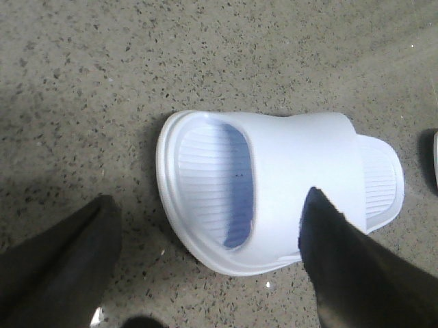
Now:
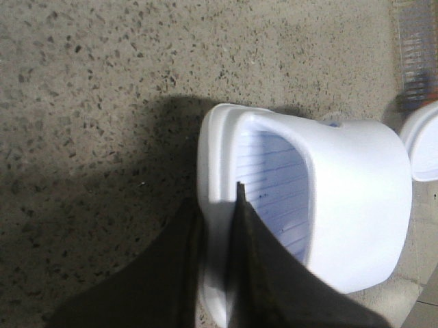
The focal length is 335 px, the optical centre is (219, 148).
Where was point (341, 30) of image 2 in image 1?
[364, 85]
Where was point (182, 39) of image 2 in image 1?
[229, 90]
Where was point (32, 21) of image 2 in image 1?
[145, 80]
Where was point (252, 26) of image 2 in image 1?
[281, 82]
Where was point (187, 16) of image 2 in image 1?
[232, 77]
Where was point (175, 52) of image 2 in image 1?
[224, 98]
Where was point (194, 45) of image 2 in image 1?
[236, 94]
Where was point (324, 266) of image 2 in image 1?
hidden
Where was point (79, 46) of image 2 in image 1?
[167, 93]
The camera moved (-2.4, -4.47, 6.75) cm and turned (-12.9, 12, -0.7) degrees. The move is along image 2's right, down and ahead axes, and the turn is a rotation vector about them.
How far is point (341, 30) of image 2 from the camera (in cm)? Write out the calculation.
Match in image 1: (364, 85)
Lens distortion: small
Corrected for the turn = (364, 85) rotated by (12.9, -12, 0.7) degrees = (294, 10)
Shift in x = 294 - 341 = -47 px
Pixels from centre = 294 - 219 = 75 px
Depth = (focal length * move right - pixels from centre * move ahead) / shift = (335 * (-2.4) - 75 * 6.75) / (-47) = (-804 - 506.25) / (-47) = -1310.25 / (-47) = 27.9 cm
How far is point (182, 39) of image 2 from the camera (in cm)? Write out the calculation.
Match in image 1: (229, 90)
Lens distortion: small
Corrected for the turn = (229, 90) rotated by (12.9, -12, 0.7) degrees = (157, 5)
Shift in y = 5 - 39 = -34 px
Pixels from centre = 5 - 148 = -143 px
Depth = (focal length * move down - pixels from centre * move ahead) / shift = (335 * (-4.47) - (-143) * 6.75) / (-34) = (-1497.45 - (-965.25)) / (-34) = -532.2 / (-34) = 15.7 cm
